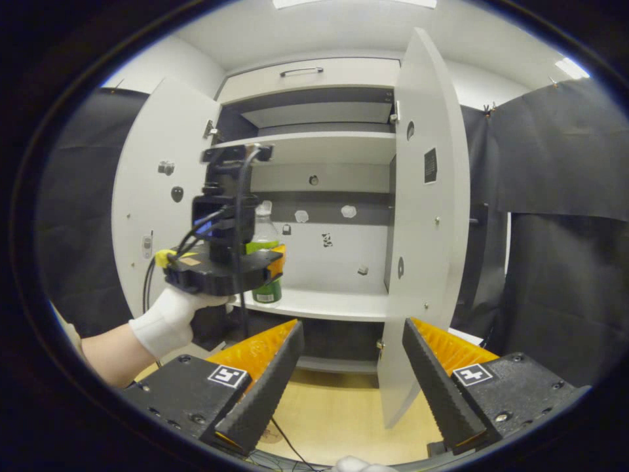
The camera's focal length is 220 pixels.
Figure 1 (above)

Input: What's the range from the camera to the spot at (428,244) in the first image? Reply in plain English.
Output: Looks like 201 mm.
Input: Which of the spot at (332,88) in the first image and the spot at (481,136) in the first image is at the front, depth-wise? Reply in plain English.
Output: The spot at (332,88) in the first image is in front.
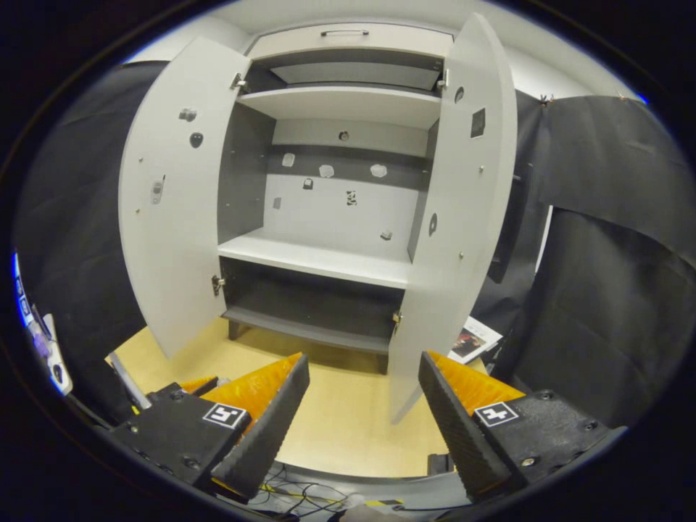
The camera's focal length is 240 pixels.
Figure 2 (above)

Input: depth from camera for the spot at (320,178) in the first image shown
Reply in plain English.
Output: Roughly 699 mm from the viewpoint.
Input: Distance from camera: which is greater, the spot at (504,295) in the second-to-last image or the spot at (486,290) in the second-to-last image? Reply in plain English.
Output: The spot at (486,290) in the second-to-last image sits farther back.
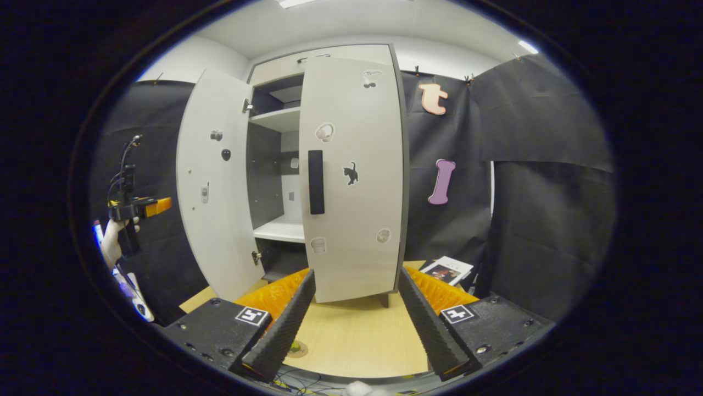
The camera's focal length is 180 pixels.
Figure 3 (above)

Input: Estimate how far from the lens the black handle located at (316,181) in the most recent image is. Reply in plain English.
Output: Somewhere near 366 mm.
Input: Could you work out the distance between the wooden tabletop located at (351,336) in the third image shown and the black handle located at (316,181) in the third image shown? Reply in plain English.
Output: That's roughly 552 mm.
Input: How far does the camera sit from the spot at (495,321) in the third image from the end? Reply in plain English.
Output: 728 mm.
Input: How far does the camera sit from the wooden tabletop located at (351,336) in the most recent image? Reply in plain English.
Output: It's 415 mm away.
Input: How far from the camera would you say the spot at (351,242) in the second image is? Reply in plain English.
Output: That's 765 mm.
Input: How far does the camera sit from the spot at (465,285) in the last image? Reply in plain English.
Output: That's 1042 mm.
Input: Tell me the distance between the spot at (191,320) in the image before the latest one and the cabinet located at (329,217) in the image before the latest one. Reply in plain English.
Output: Around 538 mm.
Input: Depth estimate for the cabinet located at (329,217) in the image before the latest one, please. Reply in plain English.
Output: Approximately 745 mm.
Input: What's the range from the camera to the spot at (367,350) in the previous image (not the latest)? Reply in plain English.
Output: It's roughly 550 mm from the lens.
